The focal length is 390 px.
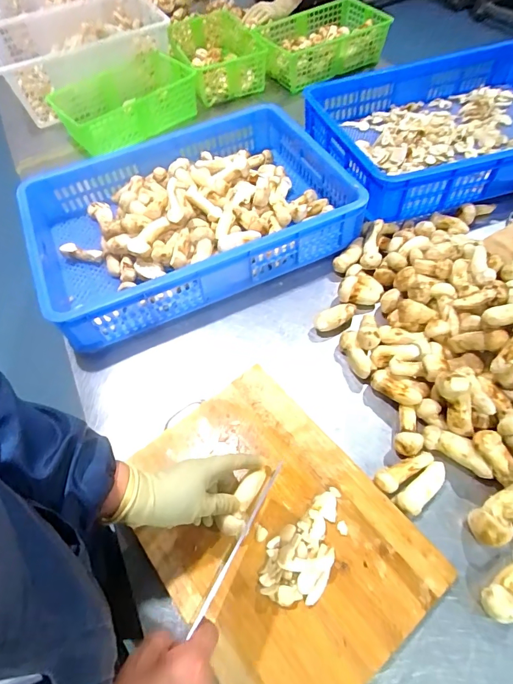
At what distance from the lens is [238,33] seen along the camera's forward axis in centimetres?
132.3

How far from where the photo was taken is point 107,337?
0.69 m

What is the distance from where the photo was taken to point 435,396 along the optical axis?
1.877 ft

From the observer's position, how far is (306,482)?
53.2 cm

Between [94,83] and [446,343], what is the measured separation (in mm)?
1122

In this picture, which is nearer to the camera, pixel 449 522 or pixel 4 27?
pixel 449 522

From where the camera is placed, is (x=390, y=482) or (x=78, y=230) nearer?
(x=390, y=482)

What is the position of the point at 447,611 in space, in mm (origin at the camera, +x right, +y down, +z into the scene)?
(222, 313, 459)

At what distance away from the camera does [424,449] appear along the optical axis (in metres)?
0.55

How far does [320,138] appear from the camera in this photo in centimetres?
95.8

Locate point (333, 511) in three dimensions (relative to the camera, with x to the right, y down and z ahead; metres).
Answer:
(0.098, 0.217, 0.505)

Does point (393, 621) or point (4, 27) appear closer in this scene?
point (393, 621)

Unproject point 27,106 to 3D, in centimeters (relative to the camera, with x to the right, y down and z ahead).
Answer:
(-66.1, -68.2, 114.1)

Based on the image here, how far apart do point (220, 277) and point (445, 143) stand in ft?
2.21

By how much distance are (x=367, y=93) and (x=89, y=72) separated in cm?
74.8

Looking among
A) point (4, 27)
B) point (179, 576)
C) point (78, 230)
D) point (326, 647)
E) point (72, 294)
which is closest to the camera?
point (326, 647)

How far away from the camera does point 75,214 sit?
89.4 centimetres

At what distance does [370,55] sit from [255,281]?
1.01 m

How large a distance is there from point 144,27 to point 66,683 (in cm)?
151.6

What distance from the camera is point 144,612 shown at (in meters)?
0.47

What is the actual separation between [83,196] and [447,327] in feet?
2.62

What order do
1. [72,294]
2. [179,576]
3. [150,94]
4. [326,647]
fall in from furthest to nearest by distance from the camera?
[150,94] → [72,294] → [179,576] → [326,647]

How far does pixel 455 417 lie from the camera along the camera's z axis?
530 mm
